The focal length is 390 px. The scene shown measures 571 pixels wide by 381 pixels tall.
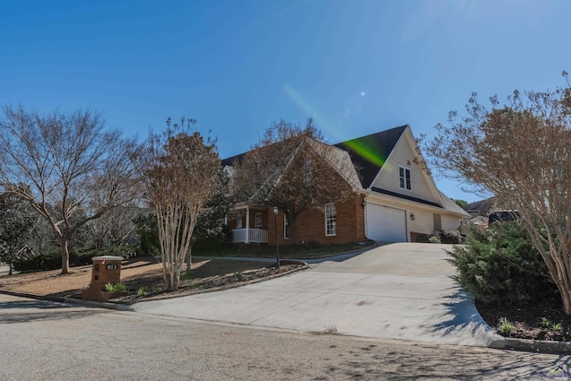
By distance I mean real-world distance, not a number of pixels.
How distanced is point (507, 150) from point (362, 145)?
20.7 metres

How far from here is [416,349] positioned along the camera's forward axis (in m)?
5.81

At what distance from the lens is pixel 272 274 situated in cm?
1409

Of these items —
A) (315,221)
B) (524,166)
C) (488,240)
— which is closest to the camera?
(524,166)

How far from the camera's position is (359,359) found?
514 centimetres

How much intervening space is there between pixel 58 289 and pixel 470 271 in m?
15.1

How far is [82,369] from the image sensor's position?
452 centimetres

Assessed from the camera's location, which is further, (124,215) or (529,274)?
(124,215)

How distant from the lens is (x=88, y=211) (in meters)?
26.6

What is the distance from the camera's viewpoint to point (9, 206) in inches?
964

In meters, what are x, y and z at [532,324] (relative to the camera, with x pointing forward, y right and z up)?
(6.55, 4.13, -2.23)

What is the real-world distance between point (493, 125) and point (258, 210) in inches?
810

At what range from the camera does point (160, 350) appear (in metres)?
5.51

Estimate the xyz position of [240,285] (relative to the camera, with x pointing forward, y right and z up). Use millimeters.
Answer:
(12779, -1461, -3098)

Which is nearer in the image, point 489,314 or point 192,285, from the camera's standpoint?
point 489,314

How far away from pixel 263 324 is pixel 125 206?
19.7m

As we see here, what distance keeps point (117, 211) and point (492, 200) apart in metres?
26.8

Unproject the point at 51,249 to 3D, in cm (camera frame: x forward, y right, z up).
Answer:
(2834, -1692, -428)

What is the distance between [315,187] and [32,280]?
1484cm

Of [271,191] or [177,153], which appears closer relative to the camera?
[177,153]

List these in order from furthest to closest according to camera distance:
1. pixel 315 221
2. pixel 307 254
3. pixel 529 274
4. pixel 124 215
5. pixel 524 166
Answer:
1. pixel 124 215
2. pixel 315 221
3. pixel 307 254
4. pixel 529 274
5. pixel 524 166

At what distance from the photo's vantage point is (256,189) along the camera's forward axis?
20545 mm

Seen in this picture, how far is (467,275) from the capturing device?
26.6 feet
